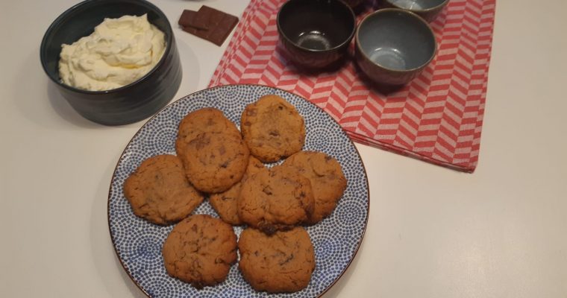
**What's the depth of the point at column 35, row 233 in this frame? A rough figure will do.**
Looks like 50 centimetres.

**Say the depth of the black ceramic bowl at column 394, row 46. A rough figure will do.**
61 centimetres from the camera.

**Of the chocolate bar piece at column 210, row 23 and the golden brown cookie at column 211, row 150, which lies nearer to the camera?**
The golden brown cookie is in front.

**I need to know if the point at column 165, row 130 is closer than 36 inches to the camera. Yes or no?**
yes

